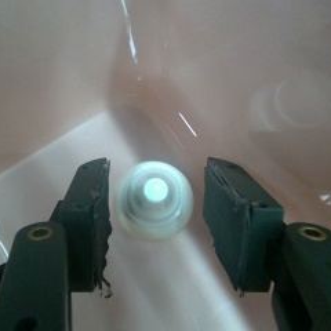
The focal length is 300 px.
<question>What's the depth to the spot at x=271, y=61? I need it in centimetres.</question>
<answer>18.5 centimetres from the camera.</answer>
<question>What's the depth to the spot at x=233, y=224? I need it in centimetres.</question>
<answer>8.2 centimetres from the camera.</answer>
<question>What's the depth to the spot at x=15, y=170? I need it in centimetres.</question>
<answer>15.5 centimetres from the camera.</answer>
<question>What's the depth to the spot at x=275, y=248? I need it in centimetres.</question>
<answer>7.7 centimetres from the camera.</answer>
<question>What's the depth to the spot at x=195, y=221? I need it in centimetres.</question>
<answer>16.0 centimetres from the camera.</answer>
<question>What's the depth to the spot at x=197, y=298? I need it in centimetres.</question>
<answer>15.3 centimetres from the camera.</answer>
